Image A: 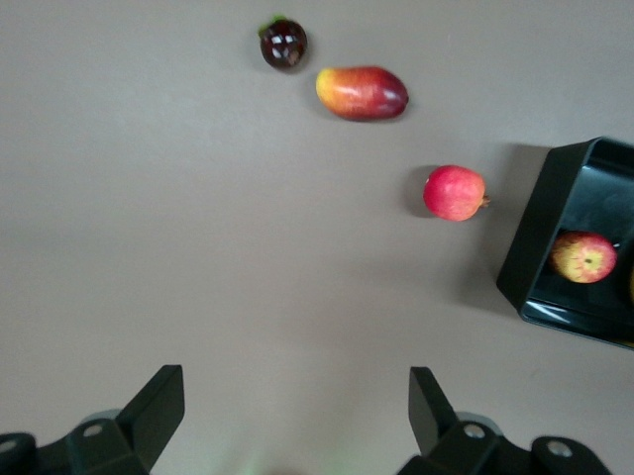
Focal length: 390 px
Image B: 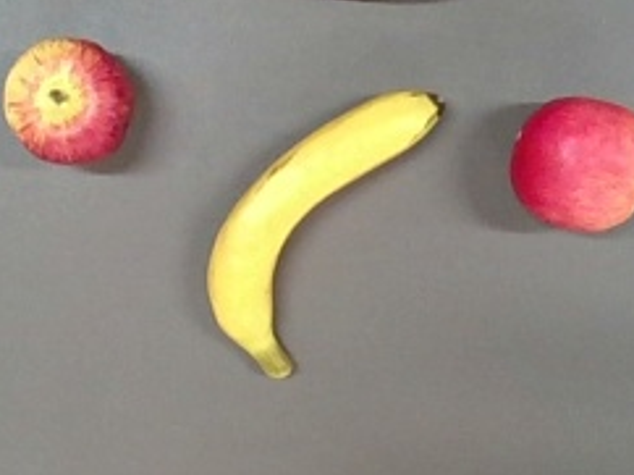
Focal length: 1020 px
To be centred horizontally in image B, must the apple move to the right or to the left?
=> Right
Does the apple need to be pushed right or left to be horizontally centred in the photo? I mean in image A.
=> Left
